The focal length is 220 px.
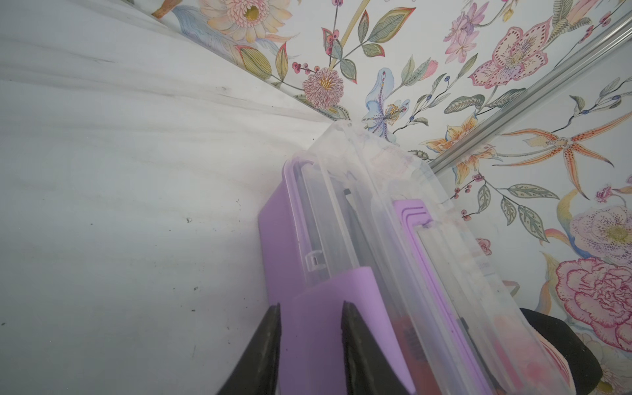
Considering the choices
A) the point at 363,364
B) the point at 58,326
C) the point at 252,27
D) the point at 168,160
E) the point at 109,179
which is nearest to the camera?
the point at 363,364

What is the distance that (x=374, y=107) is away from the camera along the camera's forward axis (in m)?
0.527

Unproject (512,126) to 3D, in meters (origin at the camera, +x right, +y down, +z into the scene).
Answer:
(0.538, -0.165, 0.595)

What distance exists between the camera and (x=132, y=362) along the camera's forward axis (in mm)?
124

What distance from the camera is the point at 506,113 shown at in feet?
1.943

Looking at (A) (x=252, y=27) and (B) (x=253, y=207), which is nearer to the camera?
(B) (x=253, y=207)

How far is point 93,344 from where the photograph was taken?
0.392ft

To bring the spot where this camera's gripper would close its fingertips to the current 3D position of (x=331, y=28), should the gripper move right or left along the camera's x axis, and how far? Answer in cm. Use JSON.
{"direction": "right", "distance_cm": 3.3}

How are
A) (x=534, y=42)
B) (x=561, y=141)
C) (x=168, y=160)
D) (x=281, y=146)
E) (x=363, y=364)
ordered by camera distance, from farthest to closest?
(x=561, y=141) > (x=534, y=42) > (x=281, y=146) > (x=168, y=160) > (x=363, y=364)

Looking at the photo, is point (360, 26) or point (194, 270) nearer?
point (194, 270)

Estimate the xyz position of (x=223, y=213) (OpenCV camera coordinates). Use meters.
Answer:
(-0.083, 0.018, 0.207)

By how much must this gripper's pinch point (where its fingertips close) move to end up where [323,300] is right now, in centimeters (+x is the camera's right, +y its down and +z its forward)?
(0.6, -0.1, 1.4)

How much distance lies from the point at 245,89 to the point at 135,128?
0.182 metres

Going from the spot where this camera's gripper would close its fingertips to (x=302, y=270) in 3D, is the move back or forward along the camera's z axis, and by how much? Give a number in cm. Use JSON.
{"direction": "forward", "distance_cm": 4.6}

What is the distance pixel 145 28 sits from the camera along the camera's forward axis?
0.928 feet

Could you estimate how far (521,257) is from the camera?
0.524 m

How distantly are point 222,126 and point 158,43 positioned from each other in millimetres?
135

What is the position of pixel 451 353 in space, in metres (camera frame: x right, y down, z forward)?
(0.063, 0.068, 0.100)

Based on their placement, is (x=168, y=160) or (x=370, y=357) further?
(x=168, y=160)

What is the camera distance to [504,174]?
0.586m

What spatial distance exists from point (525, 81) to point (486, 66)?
0.487 feet

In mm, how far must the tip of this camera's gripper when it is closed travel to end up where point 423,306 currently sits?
58

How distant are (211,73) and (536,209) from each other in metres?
0.730

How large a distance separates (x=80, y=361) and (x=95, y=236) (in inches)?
2.61

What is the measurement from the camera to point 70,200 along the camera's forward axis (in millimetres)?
146

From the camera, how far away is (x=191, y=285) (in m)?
0.160

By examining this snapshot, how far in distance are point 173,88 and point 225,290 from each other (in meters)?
0.222
